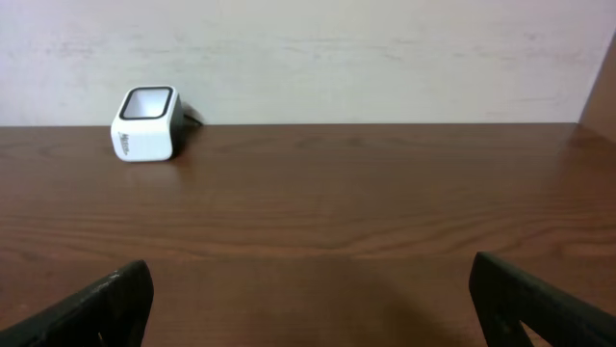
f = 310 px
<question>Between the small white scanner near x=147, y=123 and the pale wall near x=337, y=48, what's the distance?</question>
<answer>33.2 centimeters</answer>
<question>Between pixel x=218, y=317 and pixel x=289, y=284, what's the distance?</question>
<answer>6.8 centimeters</answer>
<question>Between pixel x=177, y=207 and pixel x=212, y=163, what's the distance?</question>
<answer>11.0 centimeters</answer>
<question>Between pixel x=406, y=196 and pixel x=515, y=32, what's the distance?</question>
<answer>37.5 centimeters</answer>
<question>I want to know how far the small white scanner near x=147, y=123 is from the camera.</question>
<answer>46.1 centimeters</answer>
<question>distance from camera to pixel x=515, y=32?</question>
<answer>53.0 centimeters</answer>
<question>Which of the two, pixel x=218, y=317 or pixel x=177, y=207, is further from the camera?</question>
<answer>pixel x=177, y=207</answer>
